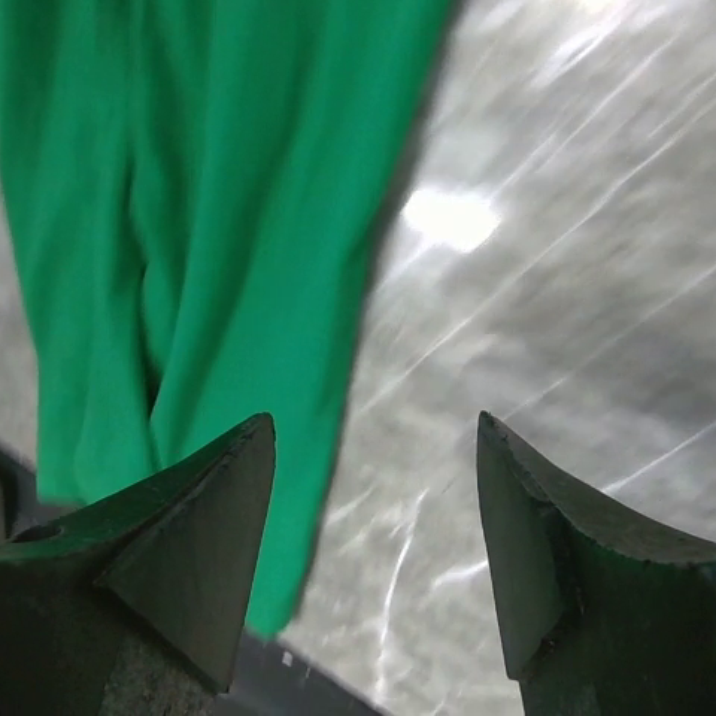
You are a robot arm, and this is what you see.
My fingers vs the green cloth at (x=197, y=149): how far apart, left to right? left 6.7 centimetres
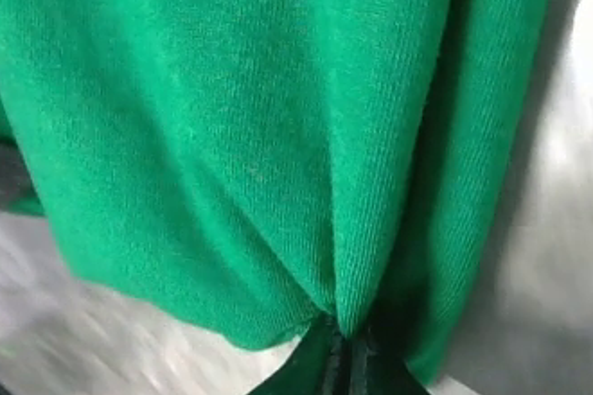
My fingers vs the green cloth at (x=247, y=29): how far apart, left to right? left 1.8 centimetres
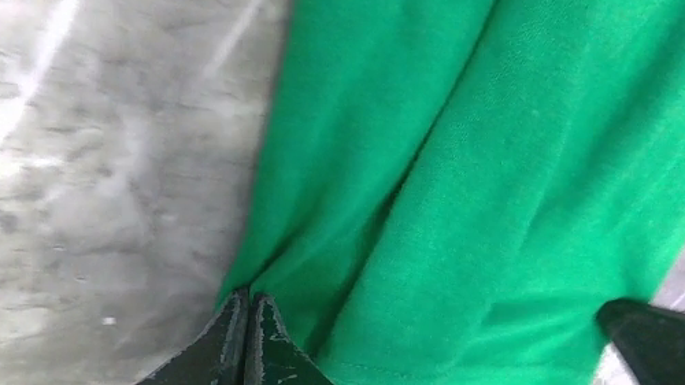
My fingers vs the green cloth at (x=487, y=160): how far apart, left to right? right 6.5 centimetres
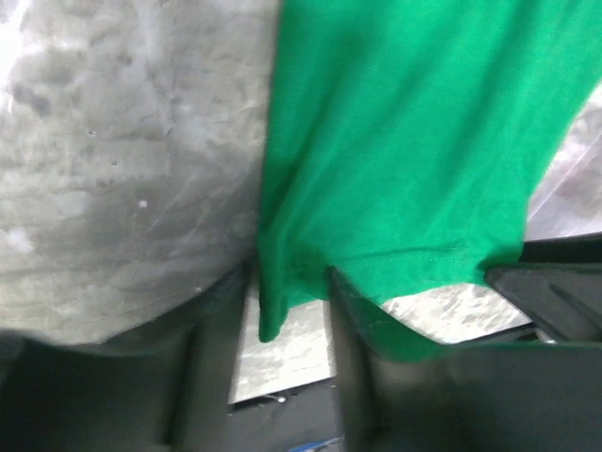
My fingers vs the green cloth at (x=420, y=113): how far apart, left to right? right 5.5 centimetres
